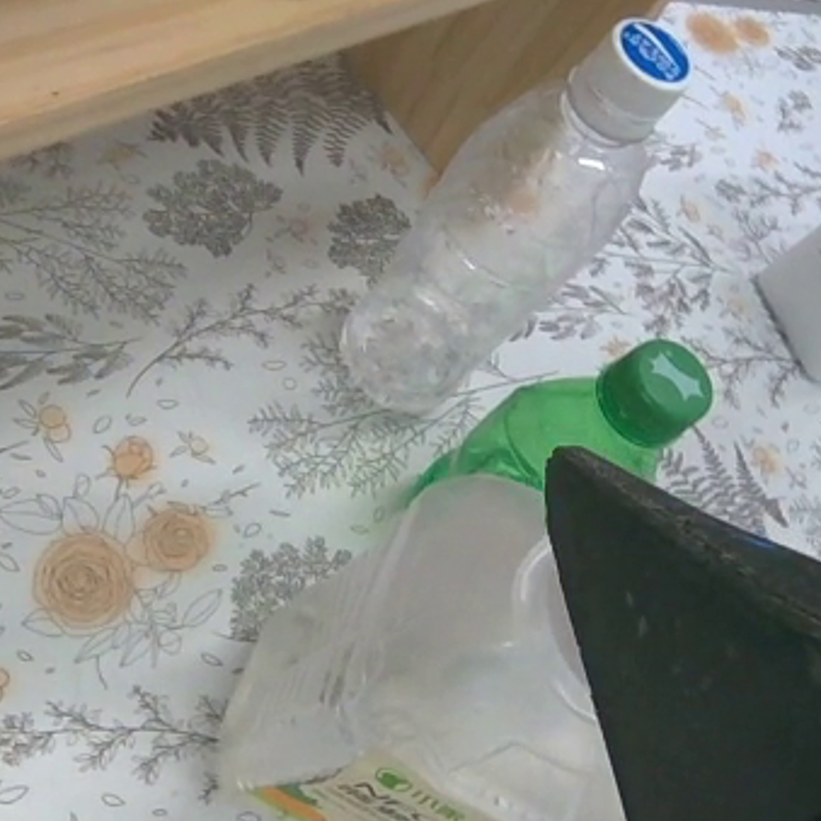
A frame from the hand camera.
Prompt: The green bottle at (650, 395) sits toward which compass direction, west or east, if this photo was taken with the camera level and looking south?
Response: west

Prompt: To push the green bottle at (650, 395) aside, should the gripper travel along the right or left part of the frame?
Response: right

